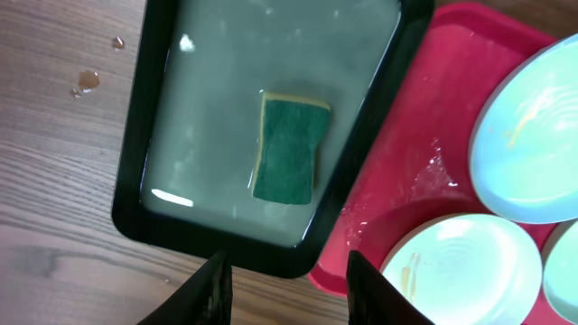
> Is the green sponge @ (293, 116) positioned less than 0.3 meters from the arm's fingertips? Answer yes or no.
Yes.
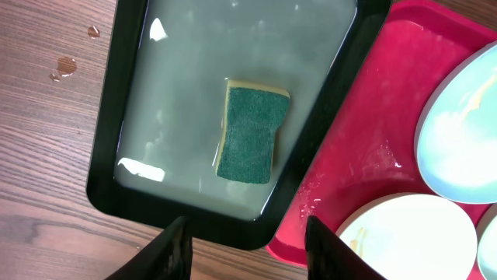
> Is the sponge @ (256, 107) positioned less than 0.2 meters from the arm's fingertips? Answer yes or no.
Yes.
